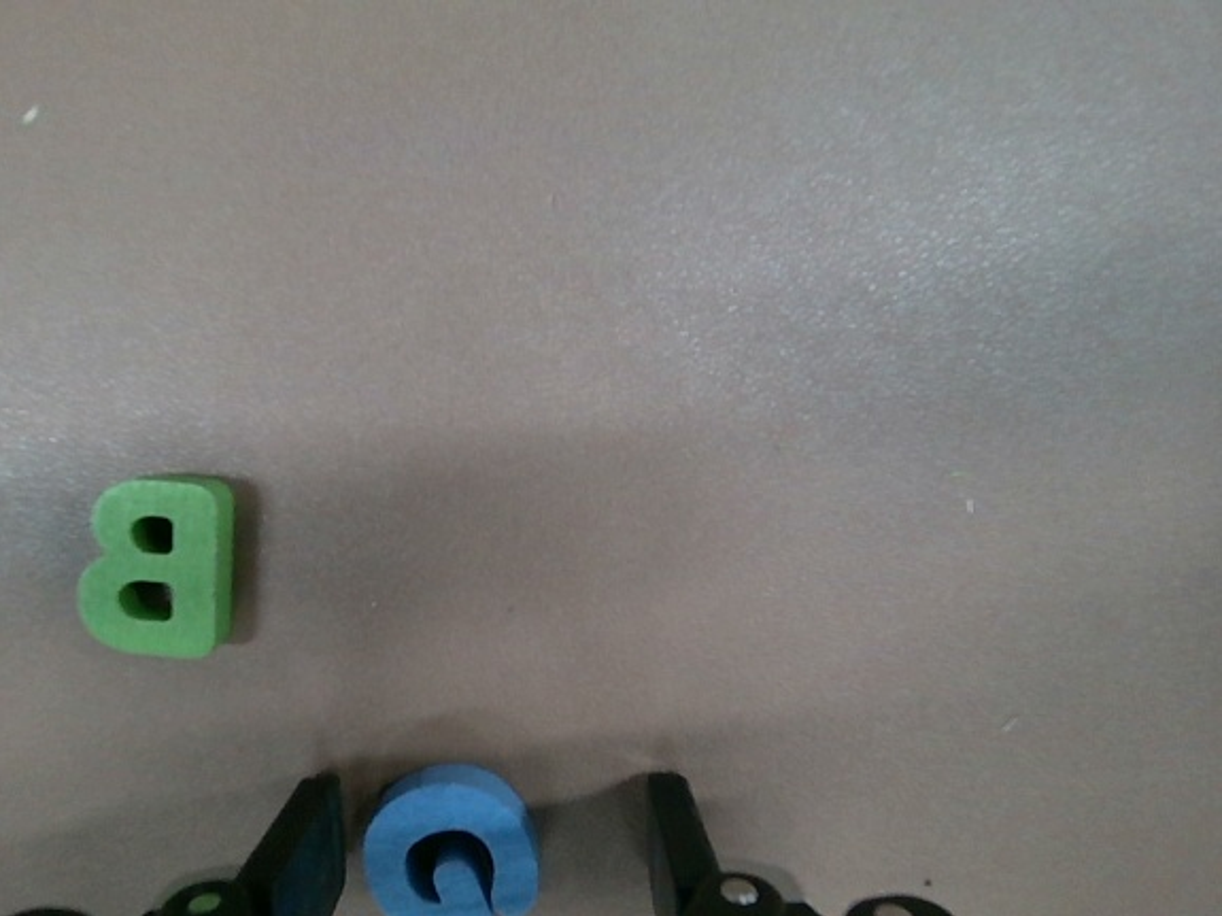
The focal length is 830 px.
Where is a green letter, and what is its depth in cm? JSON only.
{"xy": [156, 594], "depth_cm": 14.9}
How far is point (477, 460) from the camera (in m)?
0.146
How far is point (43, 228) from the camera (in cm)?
14.3
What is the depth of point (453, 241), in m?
0.141
